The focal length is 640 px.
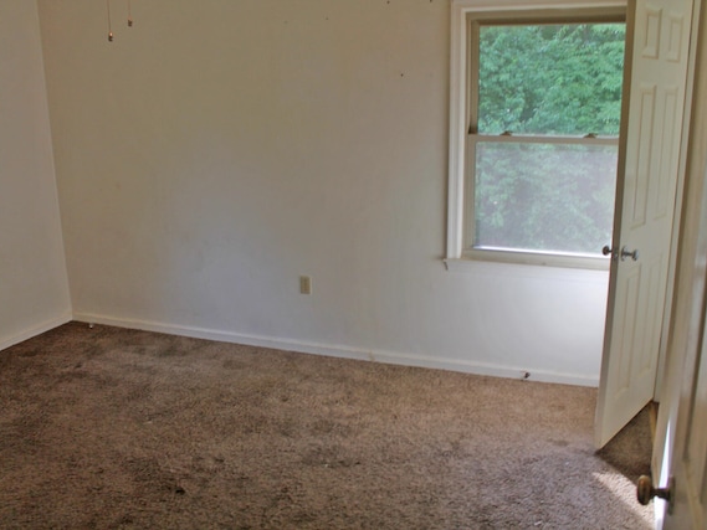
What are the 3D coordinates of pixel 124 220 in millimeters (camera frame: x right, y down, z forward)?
(-1428, -280, 4035)

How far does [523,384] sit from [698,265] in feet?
8.08

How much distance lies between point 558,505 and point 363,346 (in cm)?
156

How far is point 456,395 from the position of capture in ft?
10.6

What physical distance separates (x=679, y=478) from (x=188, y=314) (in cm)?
339

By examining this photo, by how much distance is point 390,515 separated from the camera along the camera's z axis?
2321 millimetres

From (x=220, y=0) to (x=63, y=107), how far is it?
4.12 feet

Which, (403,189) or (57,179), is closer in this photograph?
(403,189)

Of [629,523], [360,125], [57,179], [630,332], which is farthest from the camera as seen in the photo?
[57,179]

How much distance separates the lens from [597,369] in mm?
3295

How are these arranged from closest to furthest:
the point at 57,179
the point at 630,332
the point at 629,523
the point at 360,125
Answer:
1. the point at 629,523
2. the point at 630,332
3. the point at 360,125
4. the point at 57,179

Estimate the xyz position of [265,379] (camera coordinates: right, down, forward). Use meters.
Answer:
(-0.47, 0.61, 3.46)

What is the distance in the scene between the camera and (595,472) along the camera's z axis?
2564 mm

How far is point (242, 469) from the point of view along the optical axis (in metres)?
2.61

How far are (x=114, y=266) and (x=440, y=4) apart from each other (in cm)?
256

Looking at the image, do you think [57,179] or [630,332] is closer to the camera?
[630,332]

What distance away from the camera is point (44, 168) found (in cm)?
403

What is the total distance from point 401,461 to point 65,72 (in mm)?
3045

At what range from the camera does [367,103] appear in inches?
132

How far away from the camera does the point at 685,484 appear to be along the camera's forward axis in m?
1.00

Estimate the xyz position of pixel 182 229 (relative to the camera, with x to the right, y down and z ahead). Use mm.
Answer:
(-1041, -219, 3918)

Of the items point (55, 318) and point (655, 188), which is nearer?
point (655, 188)

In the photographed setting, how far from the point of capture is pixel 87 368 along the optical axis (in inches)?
142
